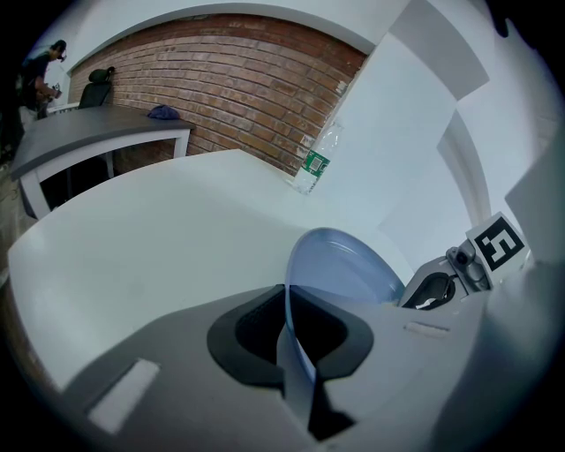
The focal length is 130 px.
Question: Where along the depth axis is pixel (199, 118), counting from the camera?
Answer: ~53.4 centimetres

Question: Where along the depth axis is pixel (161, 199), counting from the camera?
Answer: ~13.4 centimetres

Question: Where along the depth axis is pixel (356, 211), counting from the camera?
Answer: ~51.2 centimetres

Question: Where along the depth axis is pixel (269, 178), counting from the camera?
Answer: ~35.2 centimetres

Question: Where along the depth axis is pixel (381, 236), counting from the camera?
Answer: ~49.1 centimetres

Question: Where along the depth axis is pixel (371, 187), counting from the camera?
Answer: ~45.0 centimetres

